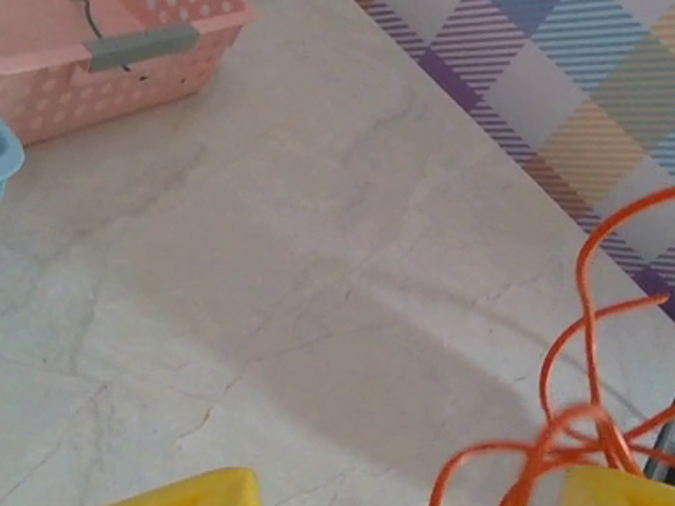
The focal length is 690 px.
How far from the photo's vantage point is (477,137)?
2.261ft

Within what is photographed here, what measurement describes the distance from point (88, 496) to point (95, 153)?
0.714 ft

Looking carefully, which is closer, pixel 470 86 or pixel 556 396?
pixel 556 396

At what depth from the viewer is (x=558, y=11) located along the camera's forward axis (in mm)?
689

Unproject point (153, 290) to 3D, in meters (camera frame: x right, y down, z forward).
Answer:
(-0.105, 0.022, 0.412)

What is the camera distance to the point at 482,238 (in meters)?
0.592

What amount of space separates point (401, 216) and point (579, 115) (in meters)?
0.285

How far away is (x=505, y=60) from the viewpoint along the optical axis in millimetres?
744

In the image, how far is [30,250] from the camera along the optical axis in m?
0.392

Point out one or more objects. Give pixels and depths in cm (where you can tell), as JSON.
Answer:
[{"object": "orange cable", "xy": [556, 431]}, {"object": "pink basket", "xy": [143, 46], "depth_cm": 40.6}]

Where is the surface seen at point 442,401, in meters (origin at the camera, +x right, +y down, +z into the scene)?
(0.071, 0.100, 0.460)

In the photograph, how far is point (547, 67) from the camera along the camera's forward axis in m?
0.717

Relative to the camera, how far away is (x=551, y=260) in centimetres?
62.0

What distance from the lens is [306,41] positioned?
649 mm

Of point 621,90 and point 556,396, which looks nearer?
point 556,396

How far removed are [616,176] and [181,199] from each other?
0.475m

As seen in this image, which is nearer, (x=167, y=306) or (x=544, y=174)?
(x=167, y=306)

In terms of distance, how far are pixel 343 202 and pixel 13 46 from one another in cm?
24.7
